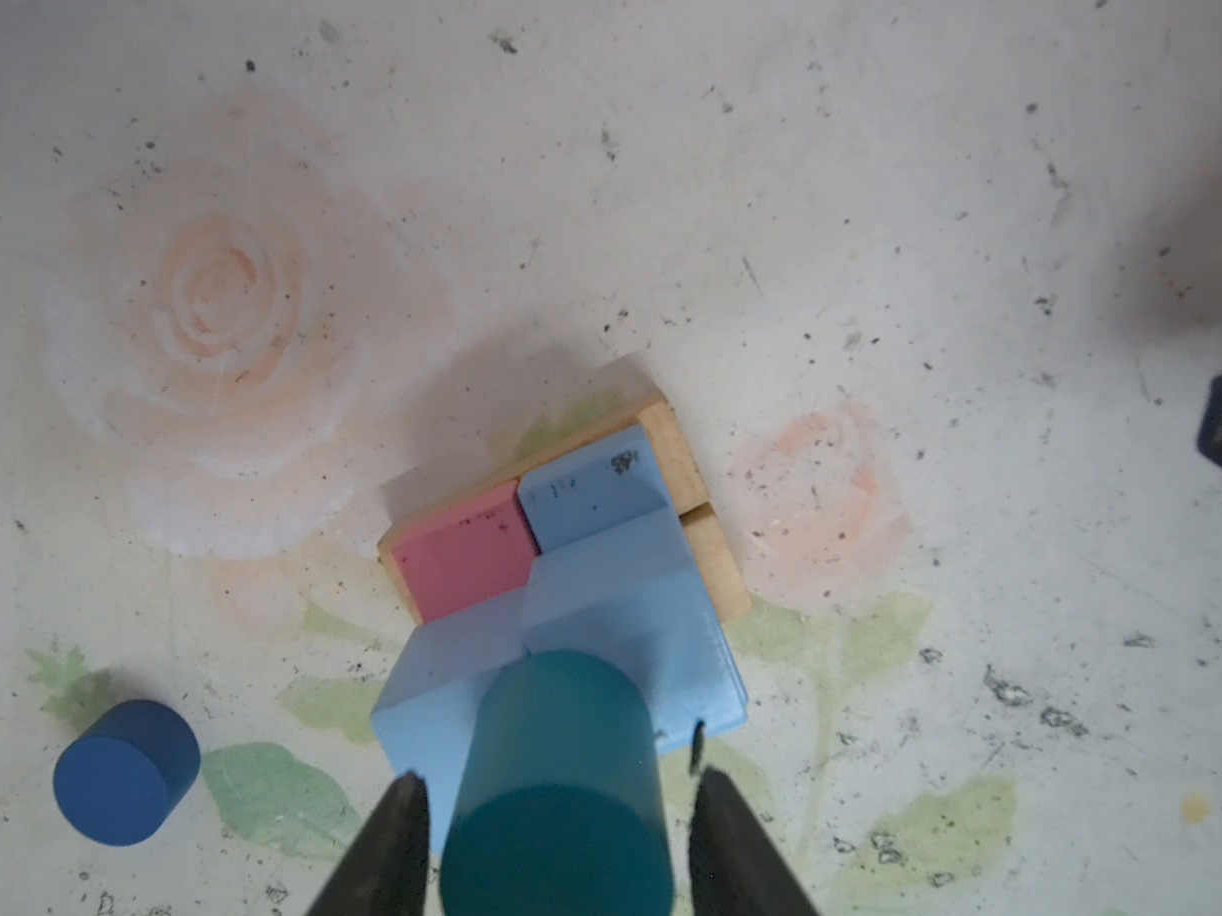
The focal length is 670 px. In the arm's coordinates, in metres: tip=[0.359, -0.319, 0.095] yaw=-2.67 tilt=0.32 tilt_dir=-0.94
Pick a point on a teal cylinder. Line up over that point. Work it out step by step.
Teal cylinder: at (557, 874)
Where the gripper would land: (557, 823)
Error right in the picture: about 0.000 m
Error up in the picture: about 0.003 m
Picture right, in the arm's axes = (cos(yaw), sin(yaw)) = (cos(-2.67), sin(-2.67)) = (-0.891, -0.454)
Picture up, in the arm's axes = (-sin(yaw), cos(yaw)) = (0.454, -0.891)
Move = error right * picture right + error up * picture up = 0.000 * (-0.891, -0.454) + 0.003 * (0.454, -0.891) = (0.001, -0.003) m
Goal = tip + move = (0.359, -0.319) + (0.001, -0.003) = (0.360, -0.322) m
Length of the move = sqrt(0.001^2 + (-0.003)^2) = 0.003 m
Already lined up (within 0.02 m)? 0.003 < 0.02, so yes
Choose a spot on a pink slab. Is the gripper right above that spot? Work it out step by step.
Pink slab: at (463, 558)
Where the gripper would land: (557, 823)
Error right in the picture: about -0.021 m
Error up in the picture: about 0.020 m
Picture right, in the arm's axes = (cos(yaw), sin(yaw)) = (cos(-2.67), sin(-2.67)) = (-0.891, -0.454)
Picture up, in the arm's axes = (-sin(yaw), cos(yaw)) = (0.454, -0.891)
Move = error right * picture right + error up * picture up = -0.021 * (-0.891, -0.454) + 0.020 * (0.454, -0.891) = (0.028, -0.008) m
Goal = tip + move = (0.359, -0.319) + (0.028, -0.008) = (0.387, -0.327) m
Length of the move = sqrt(0.028^2 + (-0.008)^2) = 0.029 m
Lined up (within 0.02 m)? 0.029 >= 0.02, so no
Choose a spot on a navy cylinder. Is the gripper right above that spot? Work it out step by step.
Navy cylinder: at (130, 766)
Where the gripper would land: (557, 823)
Error right in the picture: about -0.111 m
Error up in the picture: about -0.038 m, after correcting for the viewing angle (in raw pixels, the point is above the landing spot)
Picture right, in the arm's axes = (cos(yaw), sin(yaw)) = (cos(-2.67), sin(-2.67)) = (-0.891, -0.454)
Picture up, in the arm's axes = (-sin(yaw), cos(yaw)) = (0.454, -0.891)
Move = error right * picture right + error up * picture up = -0.111 * (-0.891, -0.454) + (-0.038) * (0.454, -0.891) = (0.082, 0.084) m
Goal = tip + move = (0.359, -0.319) + (0.082, 0.084) = (0.441, -0.235) m
Length of the move = sqrt(0.082^2 + 0.084^2) = 0.117 m
Lined up (within 0.02 m)? 0.117 >= 0.02, so no
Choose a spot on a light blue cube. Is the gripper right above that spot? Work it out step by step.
Light blue cube: at (457, 653)
Where the gripper would land: (557, 823)
Error right in the picture: about -0.020 m
Error up in the picture: about 0.010 m
Picture right, in the arm's axes = (cos(yaw), sin(yaw)) = (cos(-2.67), sin(-2.67)) = (-0.891, -0.454)
Picture up, in the arm's axes = (-sin(yaw), cos(yaw)) = (0.454, -0.891)
Move = error right * picture right + error up * picture up = -0.020 * (-0.891, -0.454) + 0.010 * (0.454, -0.891) = (0.022, 0.000) m
Goal = tip + move = (0.359, -0.319) + (0.022, 0.000) = (0.381, -0.319) m
Length of the move = sqrt(0.022^2 + 0.000^2) = 0.022 m
Lined up (within 0.02 m)? 0.022 >= 0.02, so no
